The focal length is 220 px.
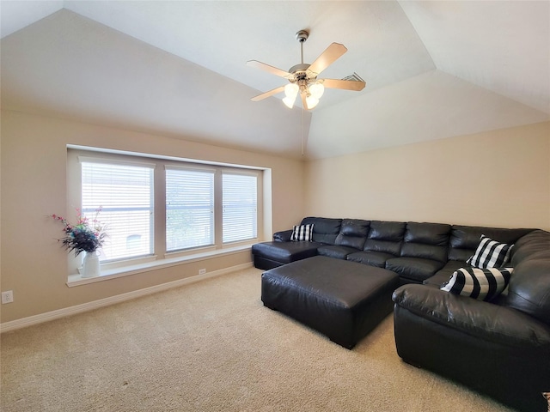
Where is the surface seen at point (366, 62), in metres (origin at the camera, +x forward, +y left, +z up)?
(2.60, -1.07, 1.69)

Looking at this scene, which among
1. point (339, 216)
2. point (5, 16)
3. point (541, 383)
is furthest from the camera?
point (339, 216)

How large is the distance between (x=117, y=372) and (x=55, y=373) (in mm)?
472

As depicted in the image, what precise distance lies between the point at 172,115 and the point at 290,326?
3.10 m

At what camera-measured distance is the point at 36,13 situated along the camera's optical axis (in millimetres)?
1800

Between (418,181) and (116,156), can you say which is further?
(418,181)

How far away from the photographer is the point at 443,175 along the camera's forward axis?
12.1 ft

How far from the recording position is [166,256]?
3.71 meters

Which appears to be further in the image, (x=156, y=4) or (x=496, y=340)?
(x=156, y=4)

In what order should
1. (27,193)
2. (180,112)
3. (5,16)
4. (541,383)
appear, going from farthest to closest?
(180,112), (27,193), (5,16), (541,383)

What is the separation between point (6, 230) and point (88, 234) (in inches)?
25.8

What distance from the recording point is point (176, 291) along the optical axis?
3.29 m

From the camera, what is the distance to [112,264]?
10.5 ft

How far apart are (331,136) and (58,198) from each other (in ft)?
14.3

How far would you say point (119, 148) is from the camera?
3.00 metres

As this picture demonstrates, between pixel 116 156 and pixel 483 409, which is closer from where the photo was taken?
pixel 483 409

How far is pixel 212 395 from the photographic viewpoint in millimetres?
1548

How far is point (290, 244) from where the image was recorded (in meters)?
4.36

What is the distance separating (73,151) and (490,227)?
5.77 m

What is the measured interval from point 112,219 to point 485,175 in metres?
5.52

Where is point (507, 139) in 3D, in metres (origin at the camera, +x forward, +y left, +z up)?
(3.15, -3.30, 0.94)

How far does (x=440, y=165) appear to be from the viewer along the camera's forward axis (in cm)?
370

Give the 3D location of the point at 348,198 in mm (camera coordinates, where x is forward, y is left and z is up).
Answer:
(4863, -1607, 160)
